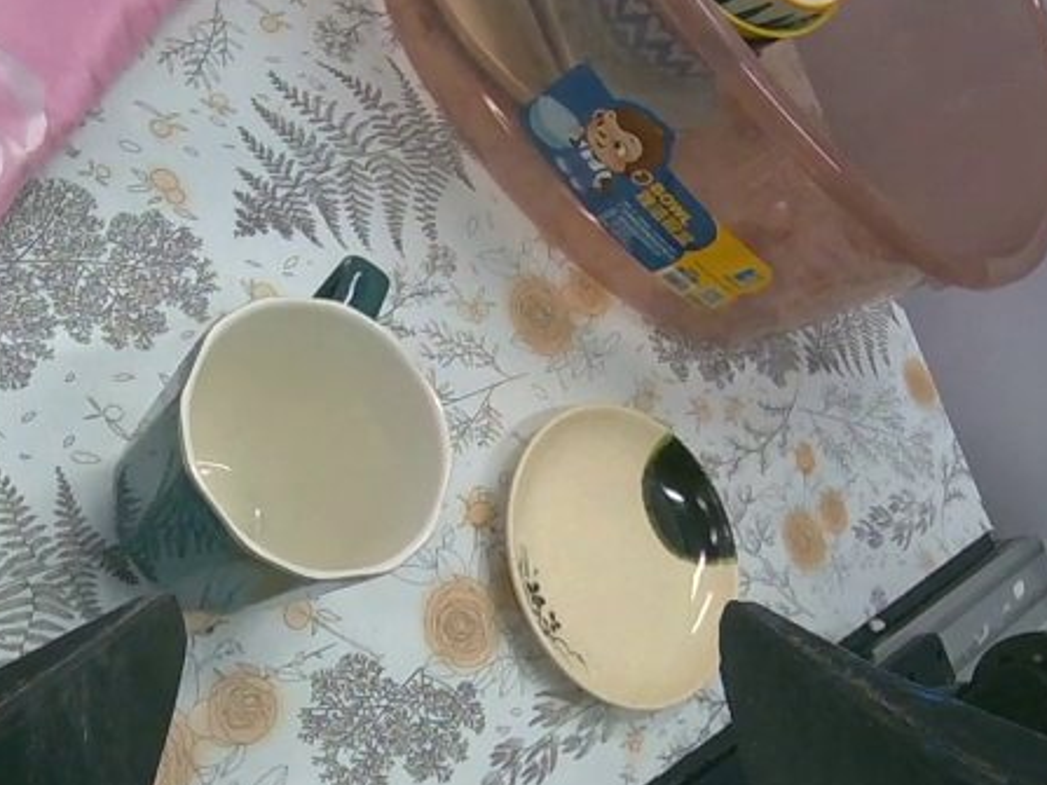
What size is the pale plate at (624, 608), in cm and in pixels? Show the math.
Real size ≈ 15.0 cm
Edges: (583, 406), (658, 706)
Size in pixels = √((658 - 583)² + (706 - 406)²) = 309 px
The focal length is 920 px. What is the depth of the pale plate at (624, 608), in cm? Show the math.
Depth = focal length × real size / size in pixels = 920 × 15.0 / 309 = 44.7 cm
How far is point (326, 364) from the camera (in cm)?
27.9
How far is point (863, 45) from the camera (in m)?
0.63
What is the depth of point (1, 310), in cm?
32.5
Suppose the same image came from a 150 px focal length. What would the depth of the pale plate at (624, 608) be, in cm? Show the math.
Depth = focal length × real size / size in pixels = 150 × 15.0 / 309 = 7.3 cm
